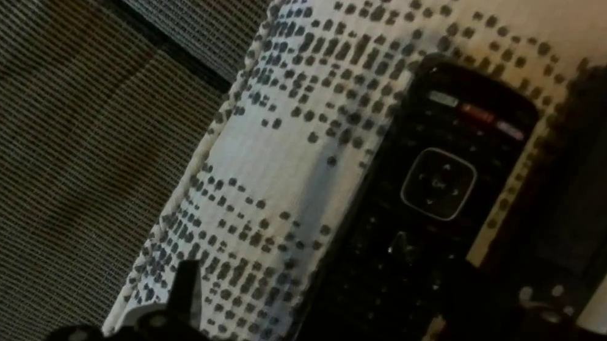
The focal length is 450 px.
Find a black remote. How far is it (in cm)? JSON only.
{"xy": [465, 121], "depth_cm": 18.1}
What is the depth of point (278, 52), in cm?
22.8
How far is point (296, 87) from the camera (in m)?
0.21
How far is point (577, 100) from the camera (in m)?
0.20
